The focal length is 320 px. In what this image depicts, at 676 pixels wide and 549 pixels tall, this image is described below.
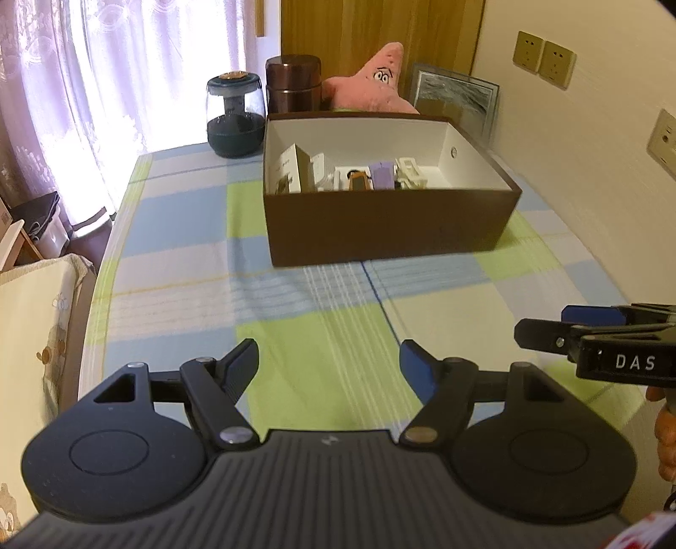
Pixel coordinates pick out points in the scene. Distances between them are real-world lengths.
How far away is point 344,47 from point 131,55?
1.12m

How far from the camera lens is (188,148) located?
24.53 inches

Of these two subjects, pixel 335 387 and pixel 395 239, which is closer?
pixel 335 387

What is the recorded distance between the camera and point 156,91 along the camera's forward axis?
1.15m

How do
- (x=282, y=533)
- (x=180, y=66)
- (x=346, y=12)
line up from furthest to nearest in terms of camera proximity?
1. (x=180, y=66)
2. (x=346, y=12)
3. (x=282, y=533)

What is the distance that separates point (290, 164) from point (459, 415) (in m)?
0.44

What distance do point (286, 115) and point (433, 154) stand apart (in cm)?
30.0

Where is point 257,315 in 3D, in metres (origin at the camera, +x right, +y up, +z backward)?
(-0.086, -0.054, -0.362)

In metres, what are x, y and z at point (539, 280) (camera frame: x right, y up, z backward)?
(0.330, -0.018, -0.420)

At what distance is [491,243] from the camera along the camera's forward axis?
43.7 centimetres

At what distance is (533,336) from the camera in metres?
0.16

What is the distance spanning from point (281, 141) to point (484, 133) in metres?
0.49

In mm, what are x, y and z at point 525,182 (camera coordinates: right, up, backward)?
(452, 202, -610)

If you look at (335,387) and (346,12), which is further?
(346,12)

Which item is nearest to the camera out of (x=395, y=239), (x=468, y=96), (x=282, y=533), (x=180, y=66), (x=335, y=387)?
(x=282, y=533)

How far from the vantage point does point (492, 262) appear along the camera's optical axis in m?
0.44

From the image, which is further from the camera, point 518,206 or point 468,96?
point 468,96

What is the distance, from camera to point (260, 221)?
471 mm

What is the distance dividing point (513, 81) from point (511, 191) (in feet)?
1.41

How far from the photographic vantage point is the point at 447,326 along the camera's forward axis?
36.4 cm

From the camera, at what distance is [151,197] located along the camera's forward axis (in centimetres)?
50.2

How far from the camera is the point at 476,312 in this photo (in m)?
0.38

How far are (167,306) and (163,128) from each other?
1362 mm
